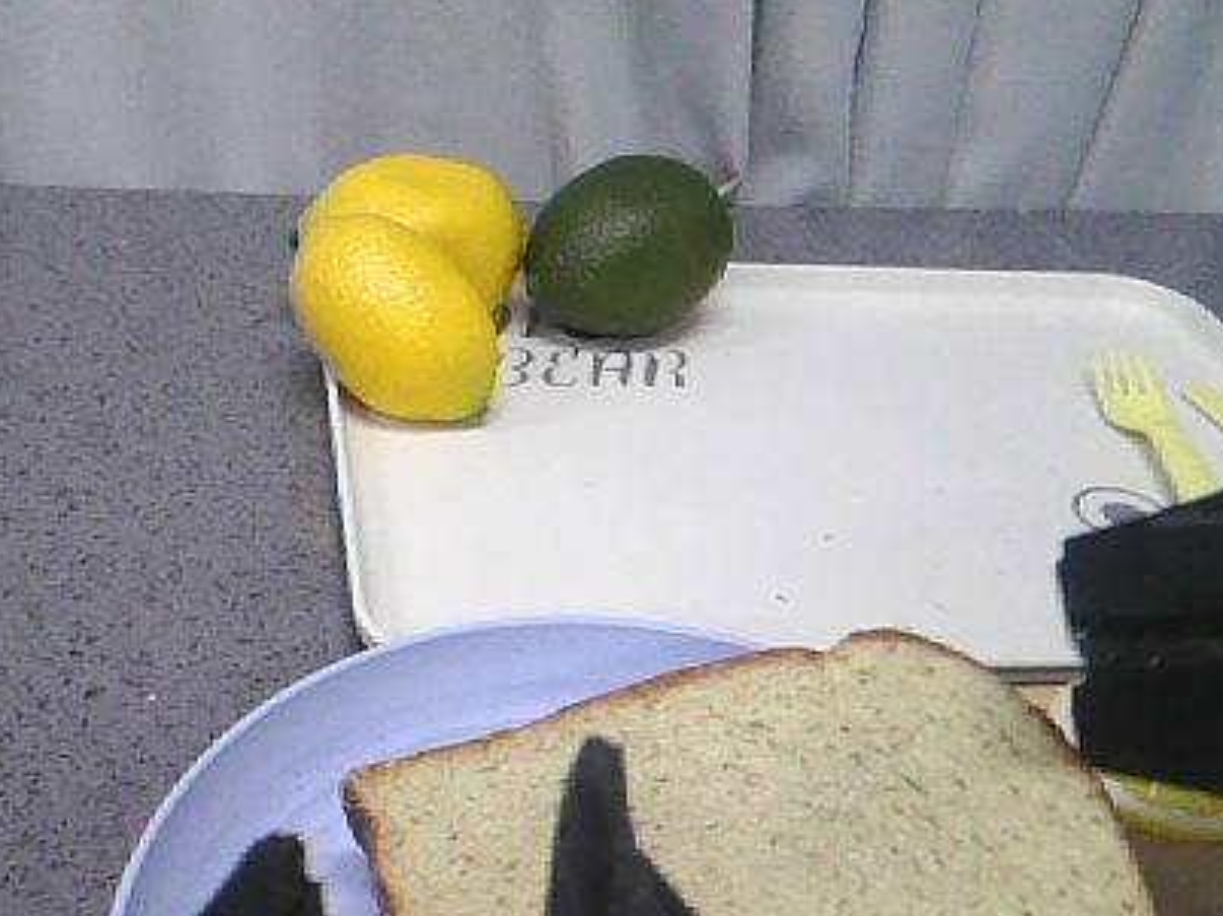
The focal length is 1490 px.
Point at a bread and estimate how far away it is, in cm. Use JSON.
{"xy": [892, 838], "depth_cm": 29.0}
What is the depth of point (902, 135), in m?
0.716
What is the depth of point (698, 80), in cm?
68.1
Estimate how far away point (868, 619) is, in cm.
45.2
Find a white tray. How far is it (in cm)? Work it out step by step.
Position in the image: (865, 445)
Edges: (336, 449), (1160, 478)
Size in pixels = √((1160 − 336)² + (478 − 449)²) = 825 px
Real size ≈ 29.3 cm
Depth = focal length × real size / size in pixels = 1490 × 29.3 / 825 = 52.9 cm
